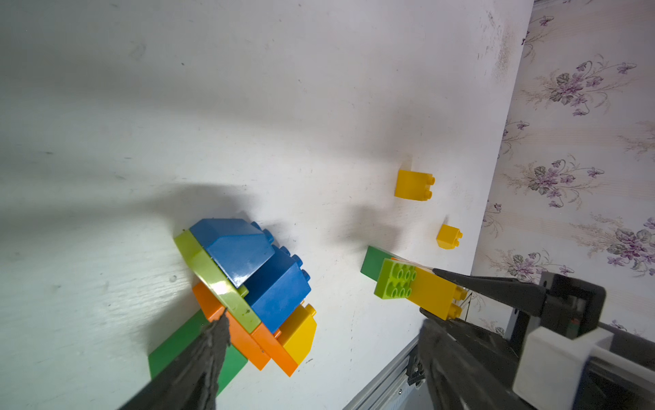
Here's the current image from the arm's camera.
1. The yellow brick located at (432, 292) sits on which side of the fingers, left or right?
Right.
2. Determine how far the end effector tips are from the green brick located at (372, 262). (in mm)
Approx. 182 millimetres.
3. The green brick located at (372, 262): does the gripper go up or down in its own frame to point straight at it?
Down.
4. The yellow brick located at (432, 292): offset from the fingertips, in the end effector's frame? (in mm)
106 millimetres right; 86 millimetres down; 99 millimetres forward.
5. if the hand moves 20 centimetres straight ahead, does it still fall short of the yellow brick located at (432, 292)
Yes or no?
No.
